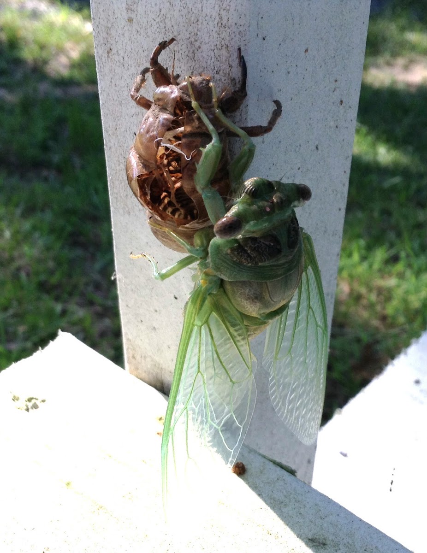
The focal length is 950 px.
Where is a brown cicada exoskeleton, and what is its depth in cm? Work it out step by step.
Location: (179, 149)
Edges: (166, 245), (174, 39)
Apparent size = √((174 - 166)² + (245 - 39)²) = 206 px
Physical size ≈ 3.4 cm
Distance = focal length · physical size / apparent size = 950 · 3.4 / 206 = 15.7 cm
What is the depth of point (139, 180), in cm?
15.8
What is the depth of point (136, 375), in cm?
21.8
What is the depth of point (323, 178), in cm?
19.1
